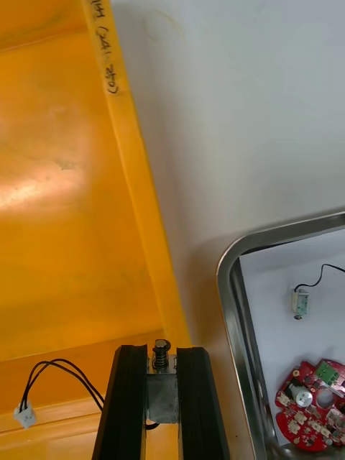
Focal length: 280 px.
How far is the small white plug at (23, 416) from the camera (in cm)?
20.6
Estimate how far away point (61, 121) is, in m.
0.24
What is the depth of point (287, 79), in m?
0.23
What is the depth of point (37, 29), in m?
0.22
